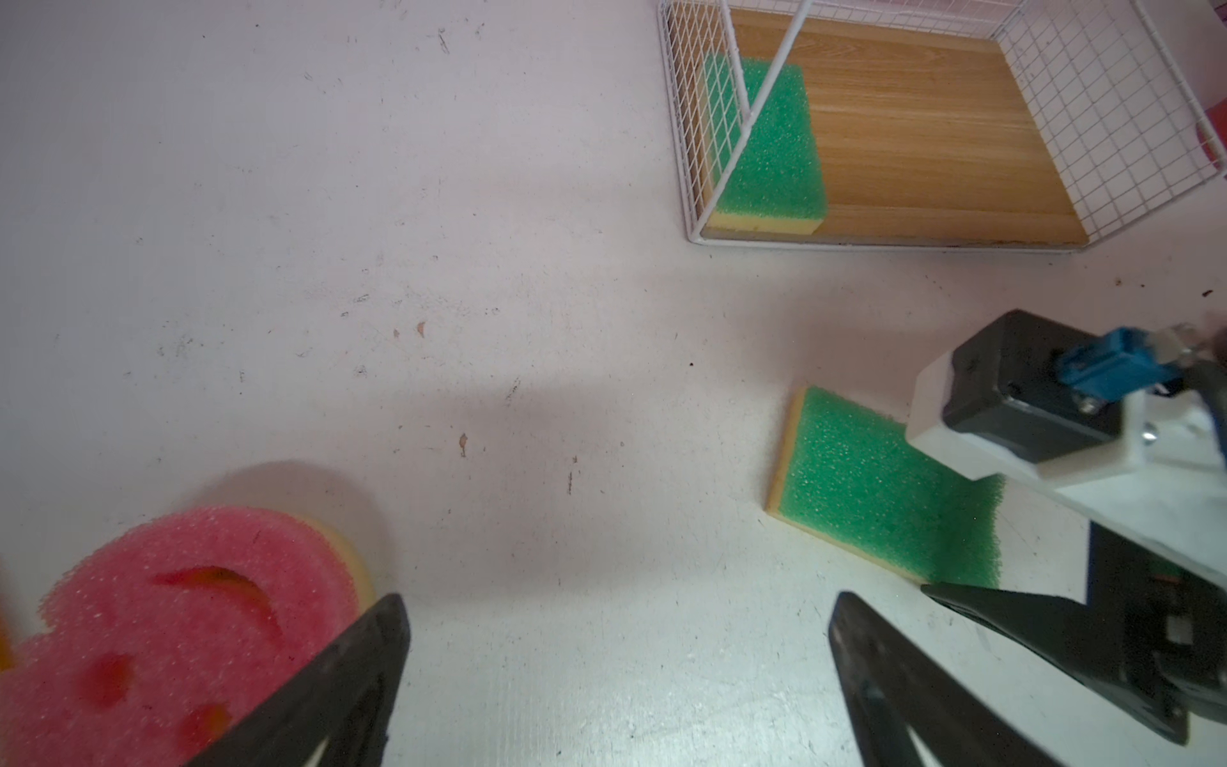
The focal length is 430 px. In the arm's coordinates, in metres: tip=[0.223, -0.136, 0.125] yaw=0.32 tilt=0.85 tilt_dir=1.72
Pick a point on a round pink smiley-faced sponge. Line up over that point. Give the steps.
Round pink smiley-faced sponge: at (179, 596)
Spot straight below the gripper: (572, 584)
Error right in the image: about -0.138 m
Error up in the image: about -0.001 m
Image right, in the arm's axes = (cos(yaw), sin(yaw)) = (cos(0.32), sin(0.32)) = (0.949, 0.315)
Image up, in the arm's axes = (-sin(yaw), cos(yaw)) = (-0.315, 0.949)
Move = error right * image right + error up * image up = -0.138 * (0.949, 0.315) + (-0.001) * (-0.315, 0.949) = (-0.131, -0.044) m
Goal = tip + move = (0.223, -0.136) + (-0.131, -0.044) = (0.092, -0.180) m
Distance to move = sqrt((-0.131)^2 + (-0.044)^2) = 0.138 m
Lined up already (within 0.02 m)? 0.138 >= 0.02, so no
